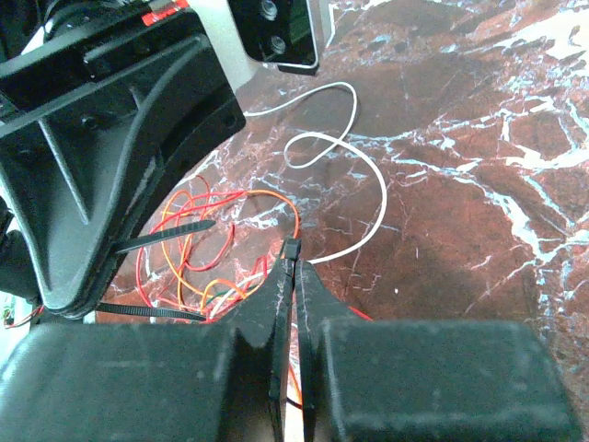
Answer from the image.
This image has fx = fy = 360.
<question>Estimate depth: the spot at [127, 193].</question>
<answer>The spot at [127, 193] sits about 0.143 metres away.</answer>
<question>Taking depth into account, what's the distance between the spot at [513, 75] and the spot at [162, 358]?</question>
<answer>My estimate is 0.252 metres.</answer>
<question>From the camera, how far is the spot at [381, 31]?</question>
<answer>Approximately 0.313 metres.</answer>
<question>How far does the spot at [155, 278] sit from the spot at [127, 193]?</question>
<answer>About 0.189 metres apart.</answer>
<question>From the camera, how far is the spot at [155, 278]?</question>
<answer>Maybe 0.313 metres.</answer>
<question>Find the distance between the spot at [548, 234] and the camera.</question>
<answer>About 0.164 metres.</answer>
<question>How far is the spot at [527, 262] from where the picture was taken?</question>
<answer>Approximately 0.162 metres.</answer>
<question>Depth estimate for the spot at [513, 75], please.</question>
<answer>About 0.216 metres from the camera.</answer>
